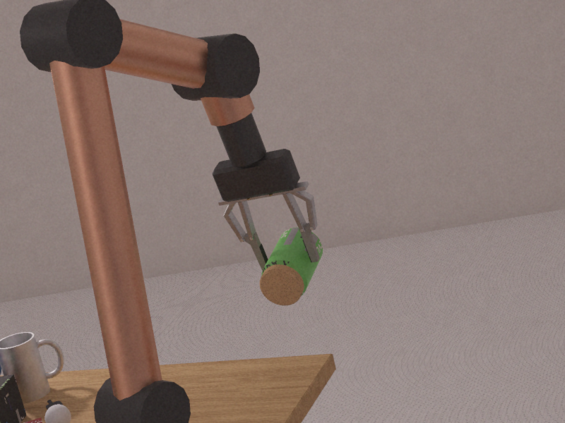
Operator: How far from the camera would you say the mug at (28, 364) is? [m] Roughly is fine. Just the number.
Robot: 2.0
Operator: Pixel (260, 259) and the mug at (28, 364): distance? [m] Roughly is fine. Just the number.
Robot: 0.5
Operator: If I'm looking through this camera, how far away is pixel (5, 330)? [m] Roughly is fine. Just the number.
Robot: 5.2
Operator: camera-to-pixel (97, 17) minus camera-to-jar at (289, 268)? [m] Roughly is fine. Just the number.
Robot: -0.3
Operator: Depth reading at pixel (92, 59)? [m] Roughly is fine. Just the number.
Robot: 1.4
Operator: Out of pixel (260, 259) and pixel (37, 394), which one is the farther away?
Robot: pixel (37, 394)
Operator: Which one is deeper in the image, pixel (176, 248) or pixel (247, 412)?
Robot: pixel (176, 248)
